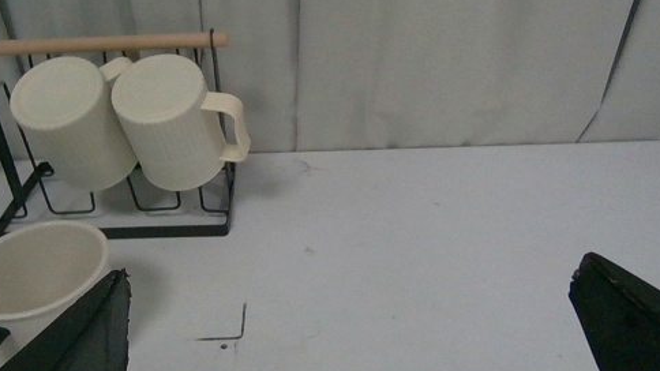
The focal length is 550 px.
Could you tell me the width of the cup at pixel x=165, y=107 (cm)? 9.2 cm
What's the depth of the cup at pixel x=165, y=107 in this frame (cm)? 42.4 cm
